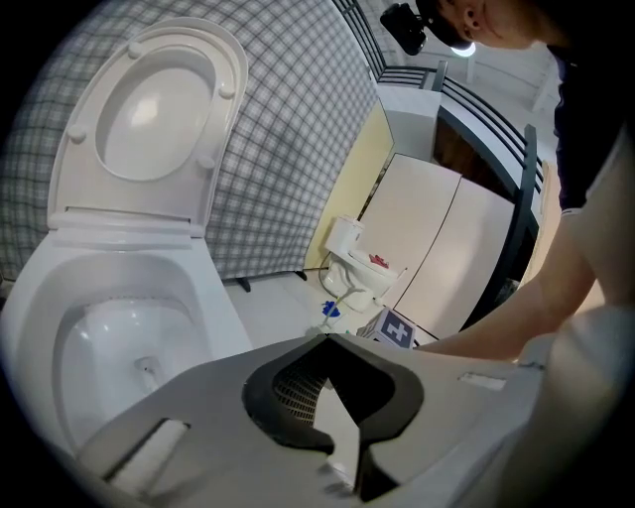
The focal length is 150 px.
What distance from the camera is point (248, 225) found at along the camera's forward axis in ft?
2.421

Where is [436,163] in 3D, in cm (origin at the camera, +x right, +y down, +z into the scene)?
(241.7, -193.7, 237.4)

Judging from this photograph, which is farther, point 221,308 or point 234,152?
point 234,152

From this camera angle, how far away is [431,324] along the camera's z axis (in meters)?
1.336

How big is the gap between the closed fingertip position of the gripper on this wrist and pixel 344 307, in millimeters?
1182

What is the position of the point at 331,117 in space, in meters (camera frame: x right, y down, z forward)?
(0.073, -0.858, 0.734)

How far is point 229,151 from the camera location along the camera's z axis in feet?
1.579

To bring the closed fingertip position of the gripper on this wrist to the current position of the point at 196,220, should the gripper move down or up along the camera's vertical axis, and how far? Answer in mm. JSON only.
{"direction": "up", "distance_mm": 139}

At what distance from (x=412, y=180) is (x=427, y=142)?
1202mm

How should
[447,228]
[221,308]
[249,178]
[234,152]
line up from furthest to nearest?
[447,228]
[249,178]
[234,152]
[221,308]

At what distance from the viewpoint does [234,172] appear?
1.790 feet

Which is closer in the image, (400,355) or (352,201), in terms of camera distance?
(400,355)

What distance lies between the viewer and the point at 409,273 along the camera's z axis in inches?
59.37

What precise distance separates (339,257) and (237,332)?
120.0 cm

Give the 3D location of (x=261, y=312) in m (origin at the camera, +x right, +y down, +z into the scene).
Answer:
(-0.320, 0.308, 0.763)

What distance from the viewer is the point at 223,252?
0.694 m

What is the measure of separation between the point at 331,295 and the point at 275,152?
44.23 inches

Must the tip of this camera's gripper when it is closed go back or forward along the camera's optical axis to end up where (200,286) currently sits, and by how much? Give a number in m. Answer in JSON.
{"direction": "forward", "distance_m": 0.092}

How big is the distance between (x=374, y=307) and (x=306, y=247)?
3.039ft

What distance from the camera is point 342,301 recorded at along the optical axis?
1.277m

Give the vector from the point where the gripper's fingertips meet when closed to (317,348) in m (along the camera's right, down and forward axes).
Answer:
(-0.010, 0.007, -0.022)

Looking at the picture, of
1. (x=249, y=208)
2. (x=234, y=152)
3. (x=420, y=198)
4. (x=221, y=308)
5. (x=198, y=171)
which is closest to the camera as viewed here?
(x=221, y=308)

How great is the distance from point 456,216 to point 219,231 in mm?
2073

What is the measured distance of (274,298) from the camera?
91.8cm

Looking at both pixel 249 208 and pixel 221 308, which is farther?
pixel 249 208

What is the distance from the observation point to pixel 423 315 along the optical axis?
139.2cm

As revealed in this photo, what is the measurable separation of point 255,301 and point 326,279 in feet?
2.404
